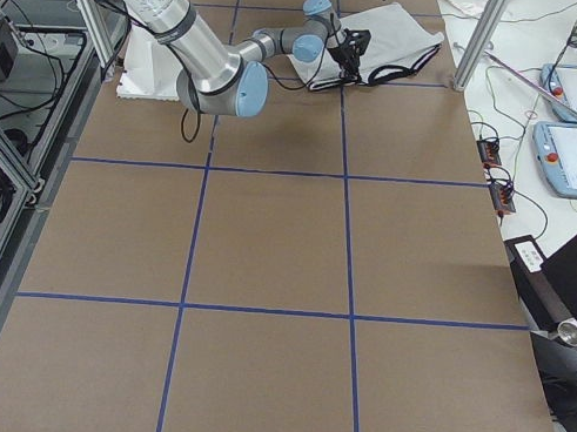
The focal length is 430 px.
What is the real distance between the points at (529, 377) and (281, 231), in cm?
63.4
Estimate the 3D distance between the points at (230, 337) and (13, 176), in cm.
154.7
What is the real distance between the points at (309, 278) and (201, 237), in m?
0.295
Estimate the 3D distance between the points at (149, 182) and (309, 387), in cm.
67.5
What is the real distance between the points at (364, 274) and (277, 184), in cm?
34.0
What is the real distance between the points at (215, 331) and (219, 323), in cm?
2.0
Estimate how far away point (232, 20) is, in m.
1.665
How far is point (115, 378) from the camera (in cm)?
93.0
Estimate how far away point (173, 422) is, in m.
0.885
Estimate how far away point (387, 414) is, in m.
0.892
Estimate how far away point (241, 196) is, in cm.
119.7
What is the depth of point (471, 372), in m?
0.939
